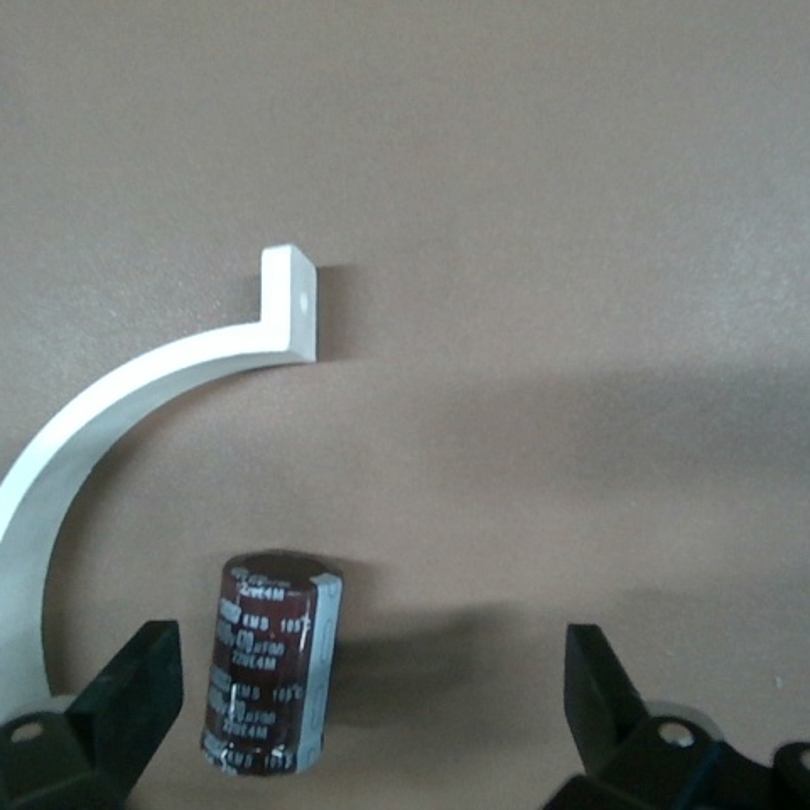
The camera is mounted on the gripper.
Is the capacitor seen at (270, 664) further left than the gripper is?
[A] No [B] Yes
B
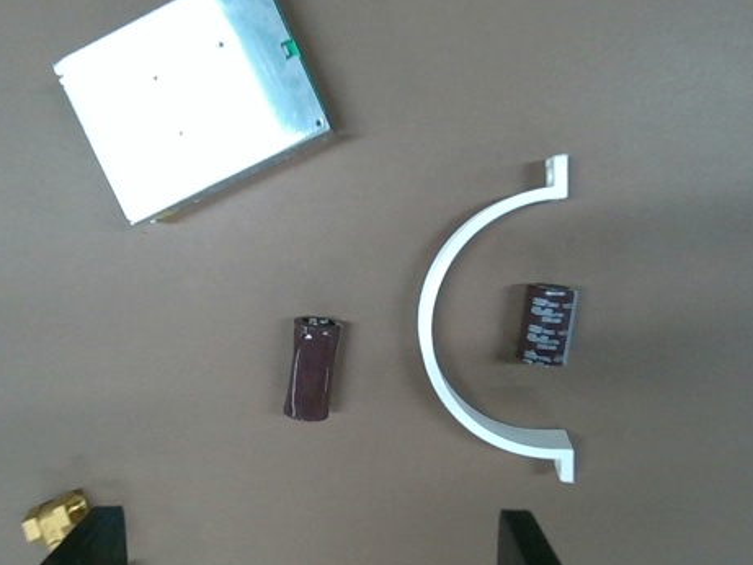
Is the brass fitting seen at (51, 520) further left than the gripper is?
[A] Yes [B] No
A
